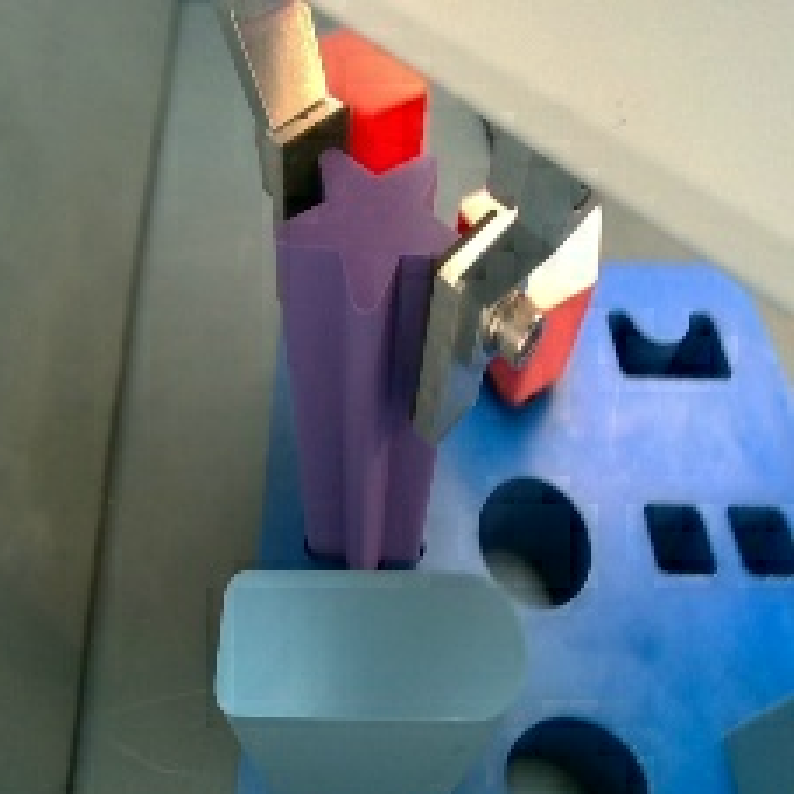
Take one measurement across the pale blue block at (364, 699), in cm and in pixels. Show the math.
Real span ≈ 4.8 cm
Opposite edges: (218, 699), (512, 699)
Apparent span = 512 - 218 = 294 px
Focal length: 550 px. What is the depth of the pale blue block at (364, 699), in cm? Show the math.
Distance from the camera = focal length × real span / apparent span = 550 × 4.8 / 294 = 9.0 cm
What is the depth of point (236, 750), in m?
0.230
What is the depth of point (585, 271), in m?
0.203
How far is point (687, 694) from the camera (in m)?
0.186
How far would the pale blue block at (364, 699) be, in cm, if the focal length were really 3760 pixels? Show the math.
Distance from the camera = focal length × real span / apparent span = 3760 × 4.8 / 294 = 61.4 cm
